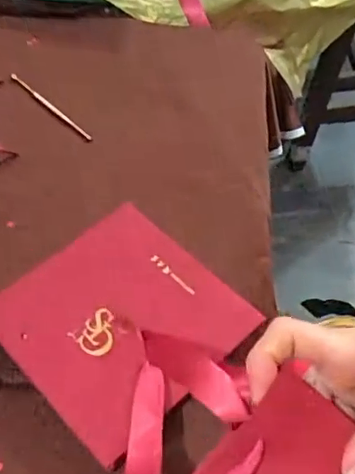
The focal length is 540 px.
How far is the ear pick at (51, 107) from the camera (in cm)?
49.5
